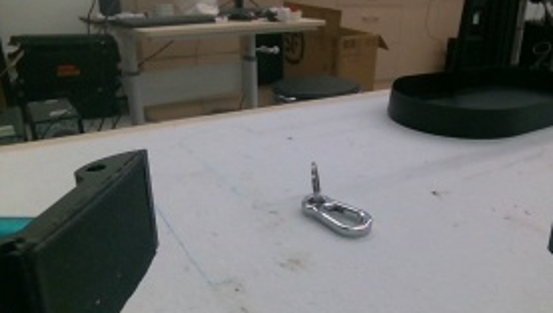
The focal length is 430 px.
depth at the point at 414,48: 11 ft
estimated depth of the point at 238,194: 1 ft
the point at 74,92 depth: 8 ft
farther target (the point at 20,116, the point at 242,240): The point at 20,116
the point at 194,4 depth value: 6 ft
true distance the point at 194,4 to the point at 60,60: 3 ft
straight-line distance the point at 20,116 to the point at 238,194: 5 ft
